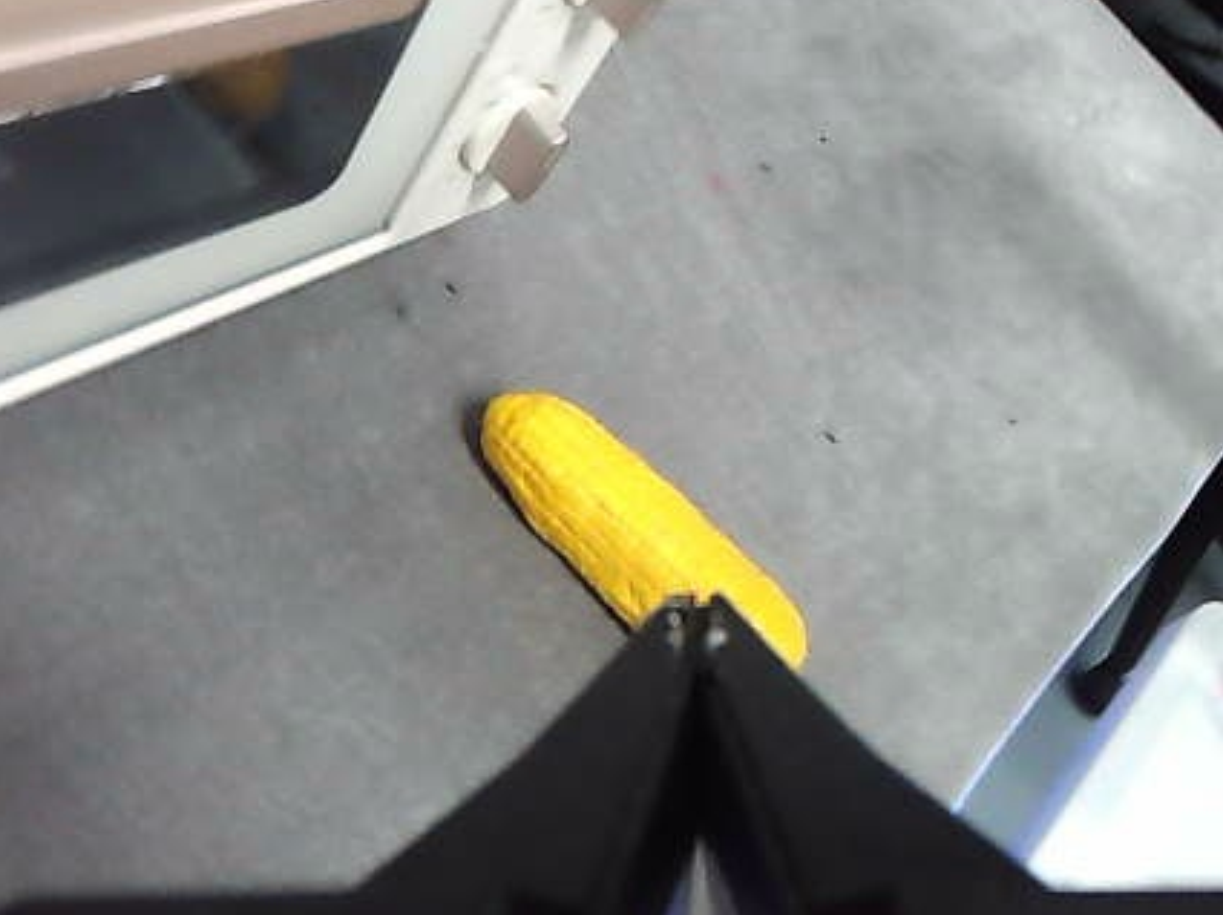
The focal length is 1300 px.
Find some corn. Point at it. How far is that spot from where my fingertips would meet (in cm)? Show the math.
Where the fingertips would meet: pixel (705, 689), depth ≈ 12.3 cm
Corn: pixel (631, 533), depth ≈ 41.8 cm
Forward = object depth − fingertip depth = 41.8 − 12.3 = 29.5 cm
Right of the fingertips ≈ -2.1 cm
Down from the fingertips ≈ 2.1 cm
Straight-line distance = √(forward² + right² + down²) = √(29.5² + (-2.1)² + 2.1²) = 29.6 cm
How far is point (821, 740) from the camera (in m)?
0.097
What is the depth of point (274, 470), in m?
0.403
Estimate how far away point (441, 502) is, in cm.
42.8
